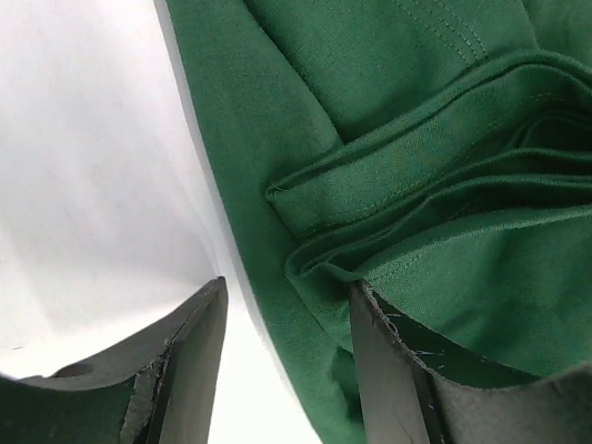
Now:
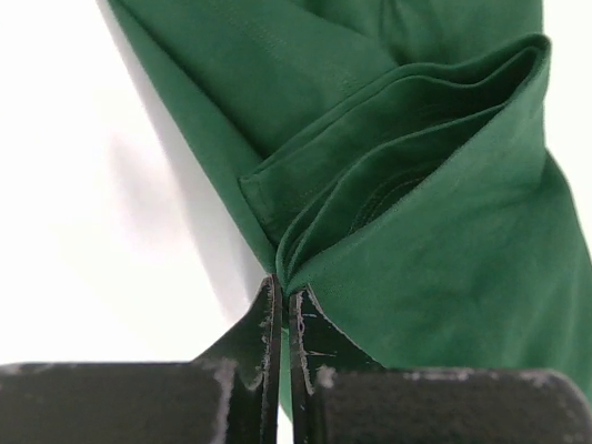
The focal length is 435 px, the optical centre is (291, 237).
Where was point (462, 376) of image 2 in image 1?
on the gripper
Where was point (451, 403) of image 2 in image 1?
on the gripper
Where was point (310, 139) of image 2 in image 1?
[417, 127]
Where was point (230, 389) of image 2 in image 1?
on the gripper
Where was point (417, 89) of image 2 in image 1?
[549, 74]
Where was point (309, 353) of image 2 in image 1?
on the gripper
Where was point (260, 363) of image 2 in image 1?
on the gripper
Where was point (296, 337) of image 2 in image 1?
on the gripper
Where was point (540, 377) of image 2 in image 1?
on the gripper
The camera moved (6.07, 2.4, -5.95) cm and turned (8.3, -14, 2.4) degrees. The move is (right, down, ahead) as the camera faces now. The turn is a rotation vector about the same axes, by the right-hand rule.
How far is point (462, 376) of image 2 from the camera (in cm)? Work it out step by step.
In image 1: it moves with the camera, so can't triangulate
Depth by eye ≈ 3.4 cm
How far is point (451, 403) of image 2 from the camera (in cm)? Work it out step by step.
In image 1: it moves with the camera, so can't triangulate
Depth by eye ≈ 3.3 cm
